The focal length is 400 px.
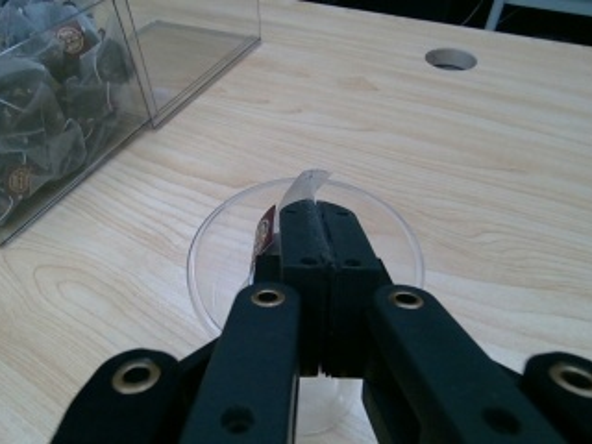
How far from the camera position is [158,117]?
0.330m

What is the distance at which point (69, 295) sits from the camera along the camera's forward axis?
0.222m

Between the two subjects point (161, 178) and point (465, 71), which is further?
point (465, 71)

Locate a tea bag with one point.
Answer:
(296, 198)

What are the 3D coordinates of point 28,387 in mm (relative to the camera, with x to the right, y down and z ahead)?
(-128, 80, 187)

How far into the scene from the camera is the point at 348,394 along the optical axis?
0.605 feet

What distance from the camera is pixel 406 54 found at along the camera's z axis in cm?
41.9

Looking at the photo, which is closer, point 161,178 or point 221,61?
point 161,178

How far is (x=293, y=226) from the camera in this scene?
0.339ft

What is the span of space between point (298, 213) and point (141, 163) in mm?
223

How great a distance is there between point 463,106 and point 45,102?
0.319 meters

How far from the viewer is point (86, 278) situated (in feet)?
0.754

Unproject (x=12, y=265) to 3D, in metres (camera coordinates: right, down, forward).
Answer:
(-0.173, 0.026, 0.236)

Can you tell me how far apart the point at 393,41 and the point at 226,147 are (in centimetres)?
24.6

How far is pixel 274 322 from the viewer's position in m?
0.067

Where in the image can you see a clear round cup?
[396,252]

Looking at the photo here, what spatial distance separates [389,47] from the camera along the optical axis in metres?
0.431

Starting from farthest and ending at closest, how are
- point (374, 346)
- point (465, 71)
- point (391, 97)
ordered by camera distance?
point (465, 71)
point (391, 97)
point (374, 346)

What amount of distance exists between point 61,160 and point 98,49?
3.10 inches
